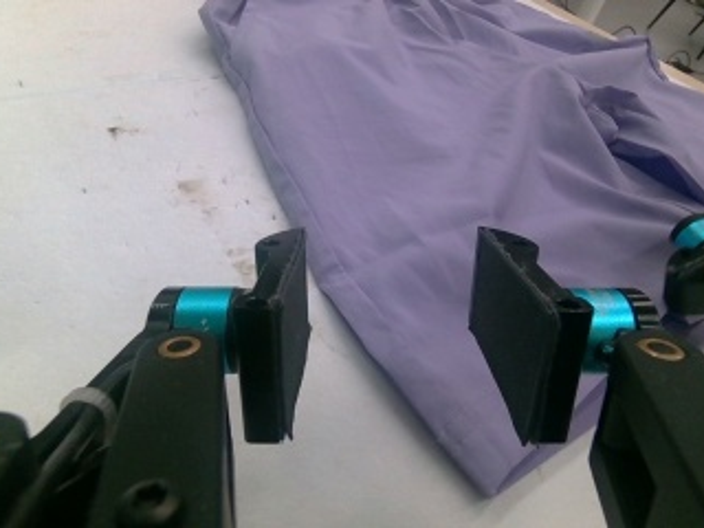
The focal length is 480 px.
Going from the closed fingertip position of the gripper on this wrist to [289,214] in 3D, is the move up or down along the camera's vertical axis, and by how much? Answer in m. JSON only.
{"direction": "up", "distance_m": 0.028}

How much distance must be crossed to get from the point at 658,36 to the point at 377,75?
347.4 cm

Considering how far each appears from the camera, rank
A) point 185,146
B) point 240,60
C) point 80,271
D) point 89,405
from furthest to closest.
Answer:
point 240,60, point 185,146, point 80,271, point 89,405

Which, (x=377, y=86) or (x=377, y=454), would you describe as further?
(x=377, y=86)

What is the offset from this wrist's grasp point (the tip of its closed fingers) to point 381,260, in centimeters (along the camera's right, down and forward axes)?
(0.3, -0.9, 7.5)

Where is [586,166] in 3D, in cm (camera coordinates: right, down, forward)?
(13.1, -5.5, 26.6)

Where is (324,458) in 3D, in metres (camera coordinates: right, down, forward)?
(-0.008, 0.056, 0.138)

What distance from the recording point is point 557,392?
0.079 meters

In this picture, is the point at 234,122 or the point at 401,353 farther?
the point at 234,122

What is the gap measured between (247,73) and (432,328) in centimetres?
17.5

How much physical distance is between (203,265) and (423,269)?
0.084 metres

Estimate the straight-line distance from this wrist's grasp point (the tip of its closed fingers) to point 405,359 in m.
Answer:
0.055

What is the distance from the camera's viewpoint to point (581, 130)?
10.71 inches

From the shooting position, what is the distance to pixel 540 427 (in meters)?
0.081

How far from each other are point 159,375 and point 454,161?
0.206 m

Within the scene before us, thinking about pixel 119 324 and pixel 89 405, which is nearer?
pixel 89 405

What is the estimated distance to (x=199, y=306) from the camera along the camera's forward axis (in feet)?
0.267

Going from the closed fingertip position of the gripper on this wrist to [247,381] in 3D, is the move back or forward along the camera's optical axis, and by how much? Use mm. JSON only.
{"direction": "back", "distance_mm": 34}

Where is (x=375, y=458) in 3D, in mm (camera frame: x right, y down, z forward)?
(7, 57, 141)

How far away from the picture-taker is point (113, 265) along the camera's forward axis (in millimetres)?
168

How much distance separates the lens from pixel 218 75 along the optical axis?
0.893 ft

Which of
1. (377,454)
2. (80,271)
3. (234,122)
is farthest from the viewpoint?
(234,122)

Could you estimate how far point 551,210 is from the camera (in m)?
0.242

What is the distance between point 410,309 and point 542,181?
0.419 feet

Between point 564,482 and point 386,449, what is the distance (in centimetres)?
5.7

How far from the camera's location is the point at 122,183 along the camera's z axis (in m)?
0.196

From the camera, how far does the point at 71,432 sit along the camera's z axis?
60 mm
